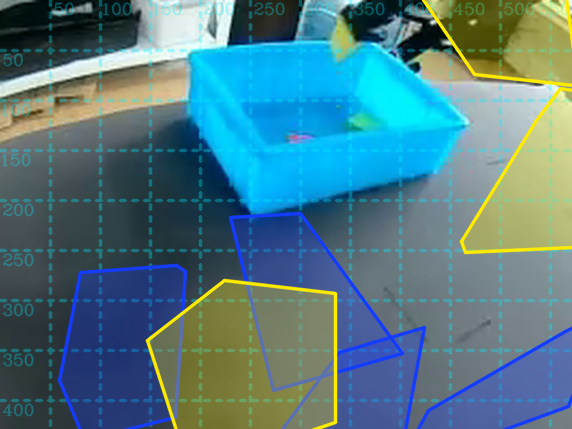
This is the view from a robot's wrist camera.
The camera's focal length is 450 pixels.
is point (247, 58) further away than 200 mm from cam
Yes.
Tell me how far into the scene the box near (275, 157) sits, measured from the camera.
319 mm.
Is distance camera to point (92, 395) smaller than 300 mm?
Yes.
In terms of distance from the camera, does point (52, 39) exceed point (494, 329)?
Yes.
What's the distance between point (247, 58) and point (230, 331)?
271 mm.
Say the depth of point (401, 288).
336 mm.
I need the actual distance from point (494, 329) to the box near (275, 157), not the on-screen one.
215 mm.
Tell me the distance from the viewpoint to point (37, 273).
292 mm.
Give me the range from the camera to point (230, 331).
287 mm.
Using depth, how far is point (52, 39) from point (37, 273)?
1573 mm.
